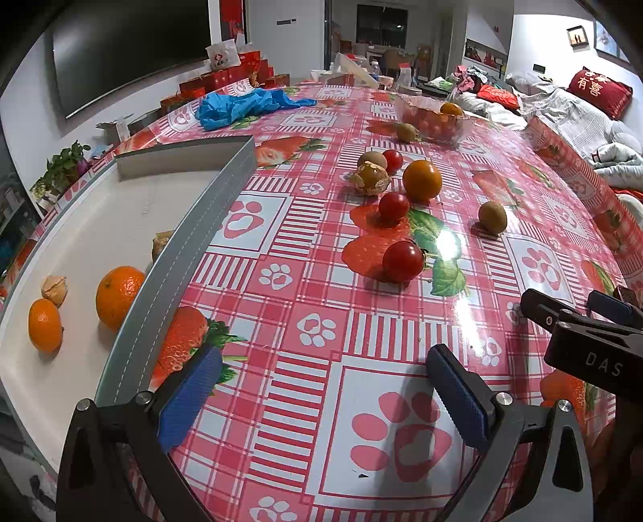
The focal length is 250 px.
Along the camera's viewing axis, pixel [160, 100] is 142.7 cm out.
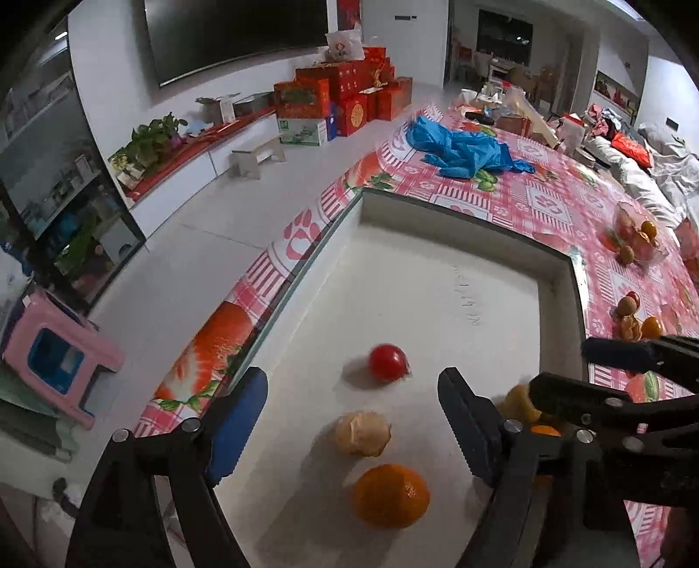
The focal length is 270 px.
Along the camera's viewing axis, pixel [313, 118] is 146.2 cm out.
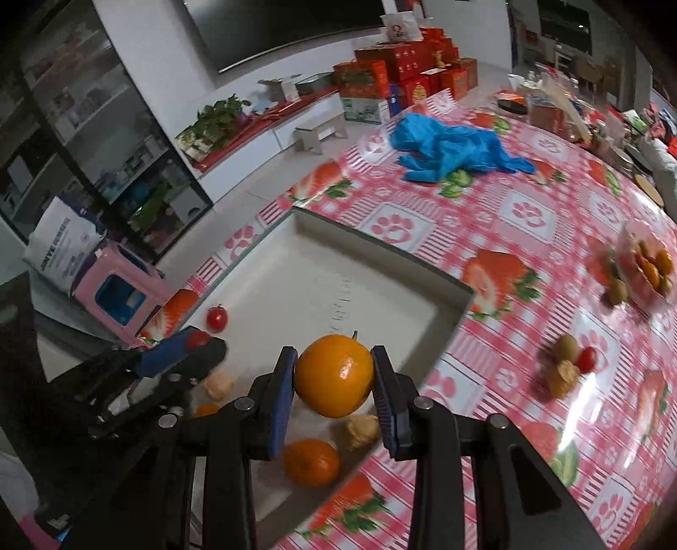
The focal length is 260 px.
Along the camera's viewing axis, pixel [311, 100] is 136.8 cm out.
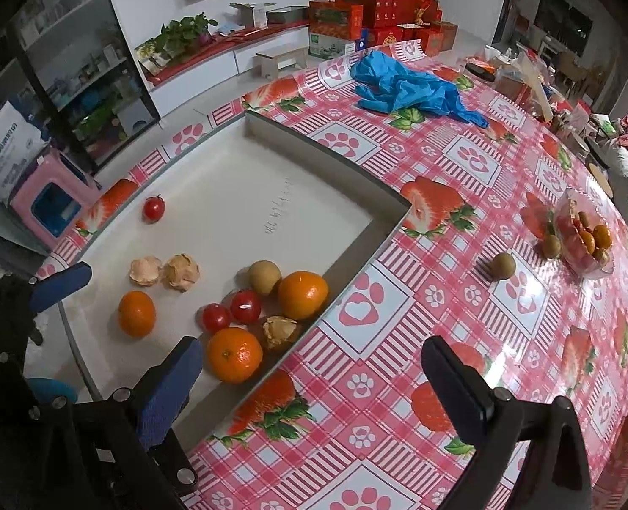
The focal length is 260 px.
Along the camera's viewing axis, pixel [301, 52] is 129.6 cm out.
